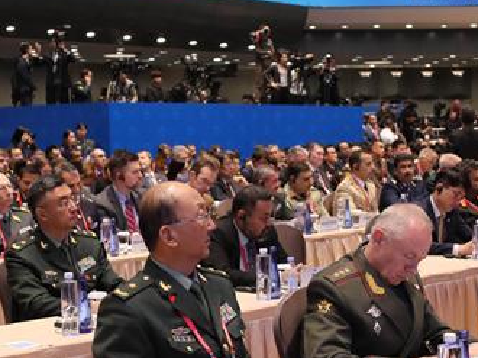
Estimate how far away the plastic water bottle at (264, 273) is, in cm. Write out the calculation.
Endpoints: (264, 247), (264, 299)
Physical span ≈ 25.5 cm
Span in pixels = 299 − 247 = 52 px
Focal length ≈ 970 px
Depth = focal length × physical span ÷ span in pixels = 970 × 25.5 ÷ 52 = 475.7 cm
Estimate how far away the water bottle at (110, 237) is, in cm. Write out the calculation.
Endpoints: (106, 217), (112, 256)
Physical span ≈ 26.4 cm
Span in pixels = √((112 − 106)² + (256 − 217)²) = 39 px
Depth = focal length × physical span ÷ span in pixels = 970 × 26.4 ÷ 39 = 656.6 cm
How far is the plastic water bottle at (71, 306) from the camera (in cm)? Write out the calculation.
Endpoints: (70, 272), (70, 334)
Physical span ≈ 25.2 cm
Span in pixels = 334 − 272 = 62 px
Depth = focal length × physical span ÷ span in pixels = 970 × 25.2 ÷ 62 = 394.3 cm
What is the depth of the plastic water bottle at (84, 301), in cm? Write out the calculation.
Endpoints: (83, 277), (84, 333)
Physical span ≈ 22.7 cm
Span in pixels = √((84 − 83)² + (333 − 277)²) = 56 px
Depth = focal length × physical span ÷ span in pixels = 970 × 22.7 ÷ 56 = 393.2 cm
